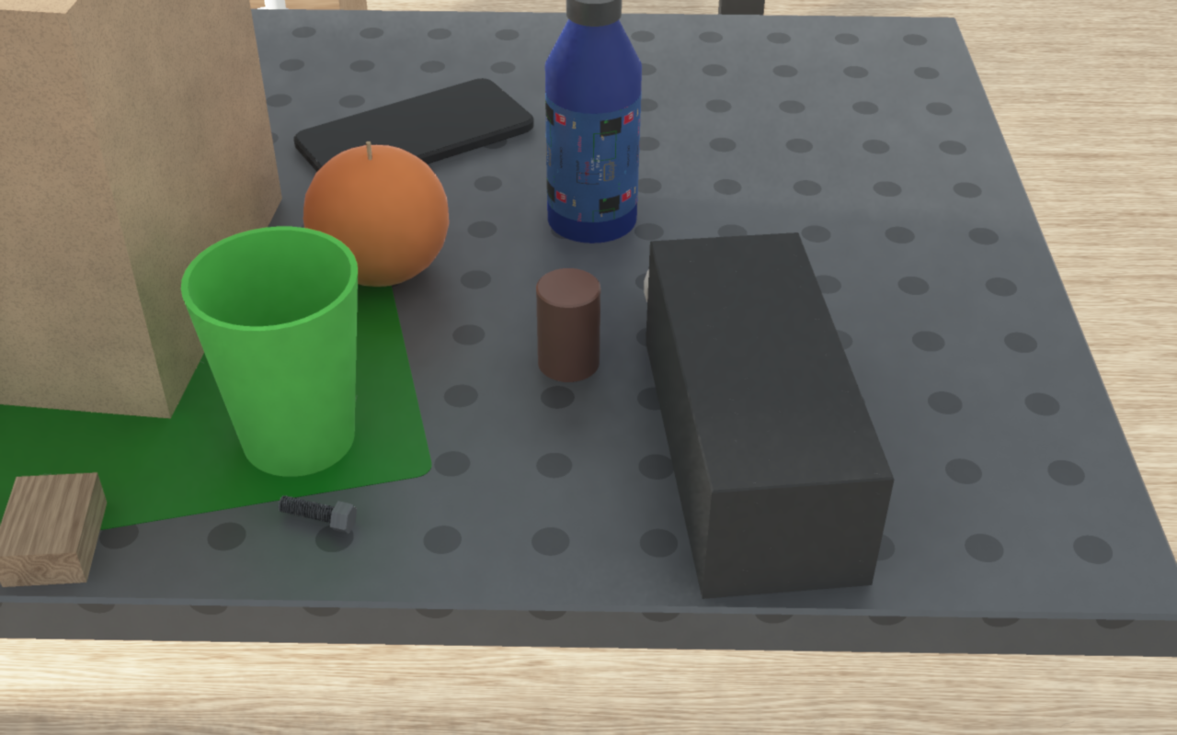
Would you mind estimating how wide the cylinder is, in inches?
1.2 in
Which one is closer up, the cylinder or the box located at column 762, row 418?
The box
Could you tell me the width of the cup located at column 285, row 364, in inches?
2.6 in
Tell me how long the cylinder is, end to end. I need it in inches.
2.3 in
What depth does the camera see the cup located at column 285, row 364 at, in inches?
24.0 in
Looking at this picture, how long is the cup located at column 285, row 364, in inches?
4.6 in
